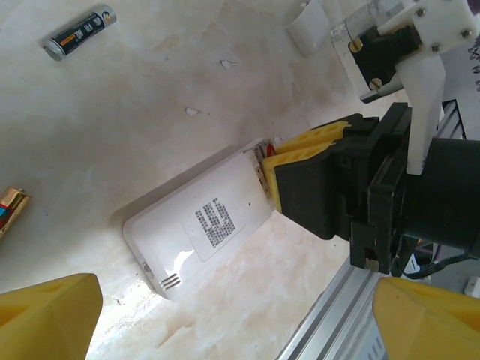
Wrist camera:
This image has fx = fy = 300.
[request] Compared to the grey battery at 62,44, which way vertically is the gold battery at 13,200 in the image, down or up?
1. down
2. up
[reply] 1
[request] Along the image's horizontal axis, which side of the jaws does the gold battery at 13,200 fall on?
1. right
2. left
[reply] 2
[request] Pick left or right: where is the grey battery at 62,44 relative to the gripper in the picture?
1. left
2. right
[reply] 1
